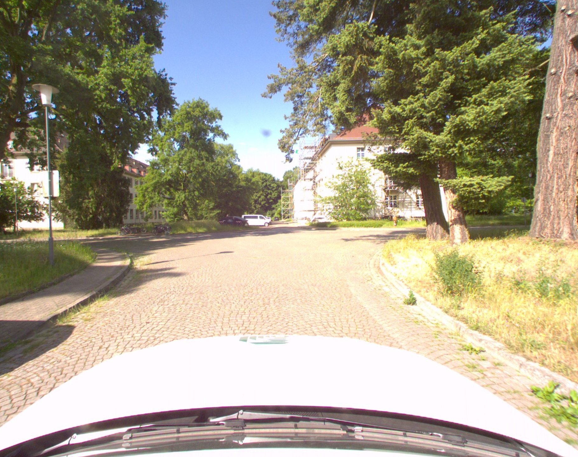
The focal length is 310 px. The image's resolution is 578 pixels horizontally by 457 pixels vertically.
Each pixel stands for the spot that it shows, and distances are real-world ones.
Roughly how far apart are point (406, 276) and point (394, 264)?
1605mm

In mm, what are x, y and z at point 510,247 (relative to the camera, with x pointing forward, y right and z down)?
(8451, 5614, 470)

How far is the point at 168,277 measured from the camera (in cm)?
784

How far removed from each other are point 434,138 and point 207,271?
7.56 metres

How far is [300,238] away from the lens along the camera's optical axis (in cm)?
1990

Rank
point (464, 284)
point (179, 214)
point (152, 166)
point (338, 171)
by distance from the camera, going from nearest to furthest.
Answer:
point (464, 284), point (338, 171), point (152, 166), point (179, 214)

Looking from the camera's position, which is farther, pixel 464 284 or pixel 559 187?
pixel 559 187

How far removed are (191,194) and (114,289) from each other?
45.7 meters

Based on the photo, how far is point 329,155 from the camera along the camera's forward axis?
154 feet

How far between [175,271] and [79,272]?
110 inches

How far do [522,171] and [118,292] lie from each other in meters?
17.1

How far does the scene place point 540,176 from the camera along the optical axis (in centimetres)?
997

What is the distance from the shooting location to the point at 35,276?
22.7 feet

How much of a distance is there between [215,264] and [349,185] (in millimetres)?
33946

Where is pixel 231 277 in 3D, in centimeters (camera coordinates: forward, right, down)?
(764, -147, 121)

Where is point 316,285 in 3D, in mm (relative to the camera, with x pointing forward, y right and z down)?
(6741, 559, 1204)

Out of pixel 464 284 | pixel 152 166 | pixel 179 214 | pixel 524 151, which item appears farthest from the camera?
pixel 179 214

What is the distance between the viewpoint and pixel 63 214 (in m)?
33.5

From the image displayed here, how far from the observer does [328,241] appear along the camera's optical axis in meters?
17.1

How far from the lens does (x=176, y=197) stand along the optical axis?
1952 inches

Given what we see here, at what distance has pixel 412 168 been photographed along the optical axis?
10.5 meters

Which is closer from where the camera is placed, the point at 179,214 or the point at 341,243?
the point at 341,243

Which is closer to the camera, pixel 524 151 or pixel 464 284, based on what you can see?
pixel 464 284
